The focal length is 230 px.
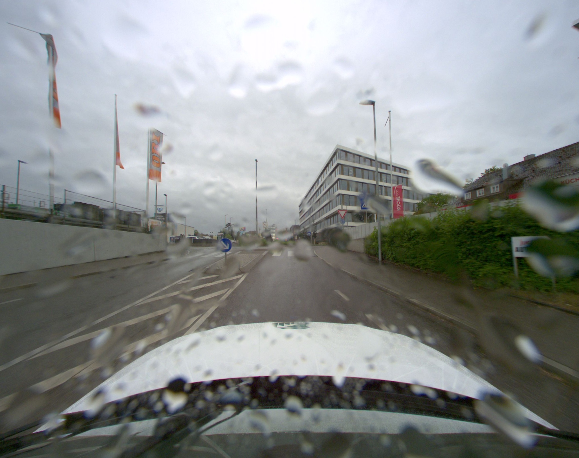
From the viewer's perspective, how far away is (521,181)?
79.9ft

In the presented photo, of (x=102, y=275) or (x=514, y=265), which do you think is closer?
(x=514, y=265)

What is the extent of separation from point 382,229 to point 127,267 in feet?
40.3

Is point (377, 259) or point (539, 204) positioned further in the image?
point (377, 259)

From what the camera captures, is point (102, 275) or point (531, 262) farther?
point (102, 275)

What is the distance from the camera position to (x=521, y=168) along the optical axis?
94.3ft

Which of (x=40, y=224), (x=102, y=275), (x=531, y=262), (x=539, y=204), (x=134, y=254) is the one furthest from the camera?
(x=134, y=254)

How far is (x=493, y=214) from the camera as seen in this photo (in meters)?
5.85

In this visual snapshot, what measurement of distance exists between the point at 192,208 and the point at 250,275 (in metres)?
3.51

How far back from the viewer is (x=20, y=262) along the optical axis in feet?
27.8

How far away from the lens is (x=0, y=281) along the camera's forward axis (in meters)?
6.86

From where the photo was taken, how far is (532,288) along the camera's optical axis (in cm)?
534

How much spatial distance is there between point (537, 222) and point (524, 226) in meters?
0.35

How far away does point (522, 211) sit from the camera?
6.09m

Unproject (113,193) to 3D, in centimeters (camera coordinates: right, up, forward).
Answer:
(-1104, 217, 1456)

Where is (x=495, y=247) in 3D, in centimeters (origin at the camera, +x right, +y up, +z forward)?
(496, -44, 568)

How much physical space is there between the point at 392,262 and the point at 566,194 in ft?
18.7

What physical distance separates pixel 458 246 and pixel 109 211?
18391 millimetres

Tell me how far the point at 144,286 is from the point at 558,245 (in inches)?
410

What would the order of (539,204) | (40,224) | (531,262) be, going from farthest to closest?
(40,224) > (539,204) > (531,262)

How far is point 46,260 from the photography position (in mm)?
9476

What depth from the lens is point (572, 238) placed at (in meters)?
5.23

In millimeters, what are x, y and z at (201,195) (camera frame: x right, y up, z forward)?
(-3604, 1318, 9492)
